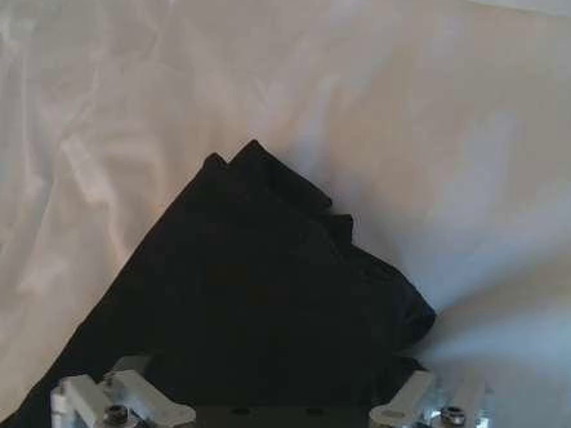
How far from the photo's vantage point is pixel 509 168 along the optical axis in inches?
8.13

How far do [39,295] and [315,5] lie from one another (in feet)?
0.927

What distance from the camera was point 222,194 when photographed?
0.911 ft

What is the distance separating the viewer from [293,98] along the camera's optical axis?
304 mm

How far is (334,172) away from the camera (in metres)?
0.262

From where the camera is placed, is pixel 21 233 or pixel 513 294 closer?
pixel 513 294

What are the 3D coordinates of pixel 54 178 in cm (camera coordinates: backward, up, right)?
(-45.9, 3.3, -21.6)

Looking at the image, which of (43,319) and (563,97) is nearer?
(563,97)

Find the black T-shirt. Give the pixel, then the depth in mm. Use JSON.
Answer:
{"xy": [248, 282], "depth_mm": 242}

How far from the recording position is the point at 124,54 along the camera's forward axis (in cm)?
48.3

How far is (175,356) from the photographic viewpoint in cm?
25.0

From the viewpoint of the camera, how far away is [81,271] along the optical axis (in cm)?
34.9

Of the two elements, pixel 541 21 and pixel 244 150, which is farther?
pixel 244 150

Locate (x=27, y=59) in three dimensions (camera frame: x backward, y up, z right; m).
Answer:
(-0.628, 0.197, -0.328)

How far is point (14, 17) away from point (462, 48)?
2.483 ft

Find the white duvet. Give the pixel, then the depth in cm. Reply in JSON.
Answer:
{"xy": [93, 101], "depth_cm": 47.3}

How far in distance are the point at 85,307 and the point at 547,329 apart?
270 mm

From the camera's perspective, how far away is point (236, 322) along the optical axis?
23.7 cm

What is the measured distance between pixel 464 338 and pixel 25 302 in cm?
32.3
